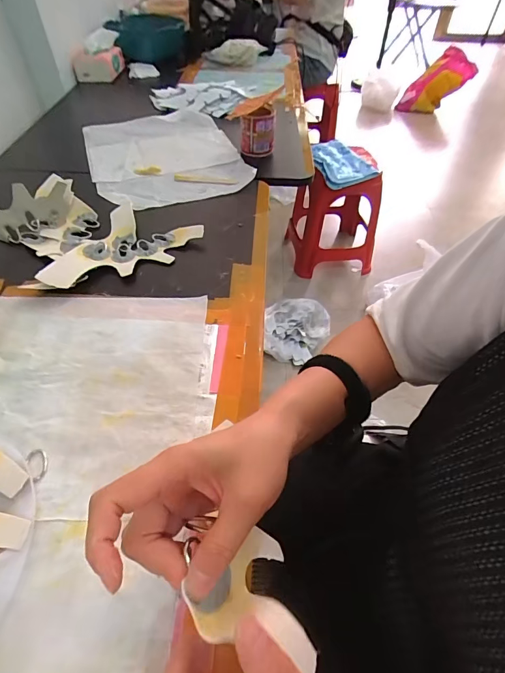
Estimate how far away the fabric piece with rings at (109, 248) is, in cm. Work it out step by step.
Endpoints: (35, 274), (203, 226)
Actual size ≈ 23.5 cm
Apparent size = √((203 − 35)² + (274 − 226)²) = 175 px
Focal length ≈ 370 px
Depth = focal length × actual size ÷ apparent size = 370 × 23.5 ÷ 175 = 49.7 cm
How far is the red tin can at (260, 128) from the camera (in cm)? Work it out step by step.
Endpoints: (261, 106), (259, 158)
Actual size ≈ 9.8 cm
Apparent size = √((261 − 259)² + (158 − 106)²) = 52 px
Depth = focal length × actual size ÷ apparent size = 370 × 9.8 ÷ 52 = 69.7 cm
